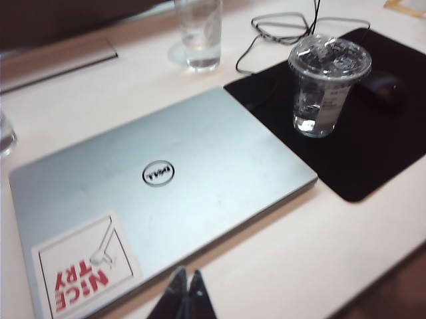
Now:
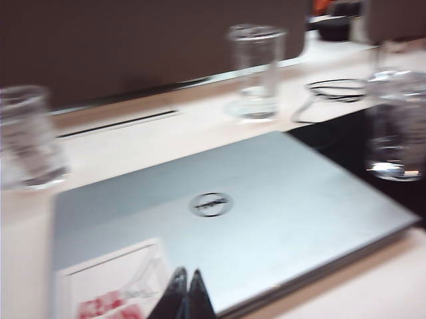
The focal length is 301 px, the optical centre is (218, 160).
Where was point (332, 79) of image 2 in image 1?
[277, 11]
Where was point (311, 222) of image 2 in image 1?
[239, 185]
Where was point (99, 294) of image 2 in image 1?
[69, 265]
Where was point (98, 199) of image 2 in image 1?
[54, 173]
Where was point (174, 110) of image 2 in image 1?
[117, 55]
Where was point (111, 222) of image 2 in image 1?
[70, 197]
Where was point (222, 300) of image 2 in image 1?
[170, 258]
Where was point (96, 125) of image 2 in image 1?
[35, 77]
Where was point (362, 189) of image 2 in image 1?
[283, 150]
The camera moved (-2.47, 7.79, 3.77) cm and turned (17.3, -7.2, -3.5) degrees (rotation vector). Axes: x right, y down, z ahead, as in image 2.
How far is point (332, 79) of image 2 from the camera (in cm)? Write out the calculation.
Match in image 1: (277, 11)
Lens distortion: small
Without the rotation = (277, 11) rotated by (-17.3, 7.2, 3.5) degrees = (316, 114)
Parallax in y = 114 − 79 = 35 px
Pixels from centre = 114 − 160 = -46 px
Depth = (focal length × move down − pixels from centre × move ahead) ÷ parallax = (301 × 7.79 − (-46) × 3.77) ÷ 35 = (2344.79 − (-173.42)) ÷ 35 = 2518.21 ÷ 35 = 71.9 cm
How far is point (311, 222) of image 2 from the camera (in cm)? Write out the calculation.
Match in image 1: (239, 185)
Lens distortion: small
Without the rotation = (239, 185) rotated by (-17.3, 7.2, 3.5) degrees = (276, 286)
Parallax in y = 286 − 222 = 64 px
Pixels from centre = 286 − 160 = 126 px
Depth = (focal length × move down − pixels from centre × move ahead) ÷ parallax = (301 × 7.79 − 126 × 3.77) ÷ 64 = (2344.79 − 475.02) ÷ 64 = 1869.77 ÷ 64 = 29.2 cm
